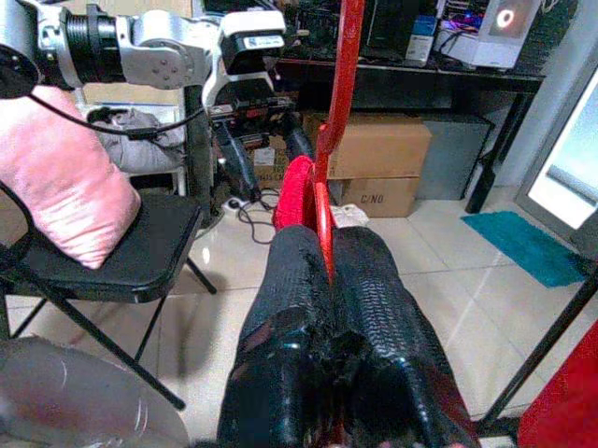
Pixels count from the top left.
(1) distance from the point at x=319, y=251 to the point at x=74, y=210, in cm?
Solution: 83.5 cm
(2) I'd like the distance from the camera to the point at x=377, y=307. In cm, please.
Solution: 6.6 cm
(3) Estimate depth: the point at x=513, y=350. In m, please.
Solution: 1.046 m
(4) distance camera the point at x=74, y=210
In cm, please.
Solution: 76.7 cm
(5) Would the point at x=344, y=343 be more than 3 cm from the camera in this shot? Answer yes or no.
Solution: Yes
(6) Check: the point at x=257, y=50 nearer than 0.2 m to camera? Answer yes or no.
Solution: No
